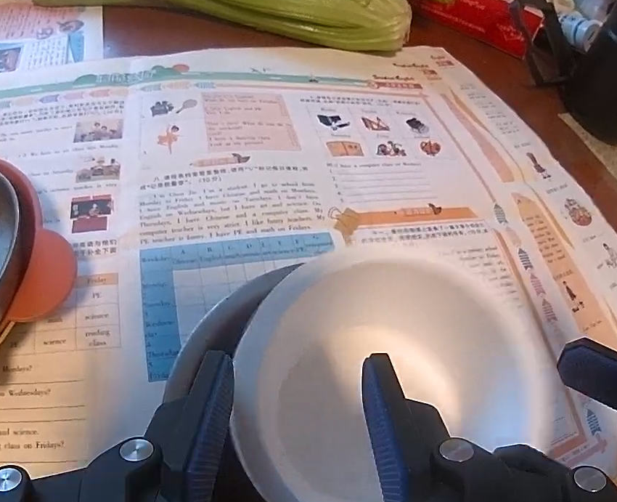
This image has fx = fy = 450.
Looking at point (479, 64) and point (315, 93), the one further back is point (479, 64).
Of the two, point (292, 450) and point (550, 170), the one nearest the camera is point (292, 450).
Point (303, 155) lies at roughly 293 millimeters from the camera.
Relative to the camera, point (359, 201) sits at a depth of 278 millimeters.
